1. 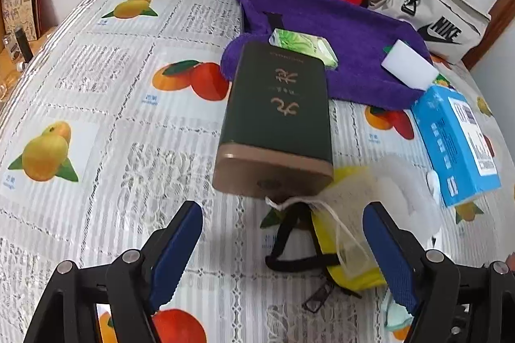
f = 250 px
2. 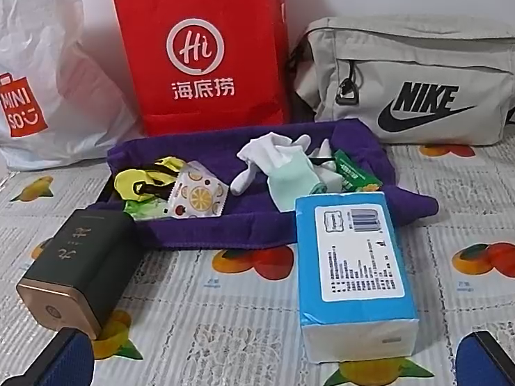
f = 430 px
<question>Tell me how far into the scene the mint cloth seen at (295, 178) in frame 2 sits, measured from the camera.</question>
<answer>45.5 centimeters.</answer>
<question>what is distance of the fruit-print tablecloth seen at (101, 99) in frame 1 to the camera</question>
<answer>20.3 centimeters.</answer>
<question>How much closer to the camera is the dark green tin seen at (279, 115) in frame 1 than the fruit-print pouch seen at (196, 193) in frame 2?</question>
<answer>30.8 centimeters.</answer>
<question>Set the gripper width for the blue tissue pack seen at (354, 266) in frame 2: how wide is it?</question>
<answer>8.7 centimeters.</answer>
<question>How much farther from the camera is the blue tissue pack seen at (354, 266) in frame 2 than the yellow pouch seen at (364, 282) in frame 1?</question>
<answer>18.0 centimeters.</answer>
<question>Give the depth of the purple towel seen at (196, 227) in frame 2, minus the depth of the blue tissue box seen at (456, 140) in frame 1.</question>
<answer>19.0 centimeters.</answer>
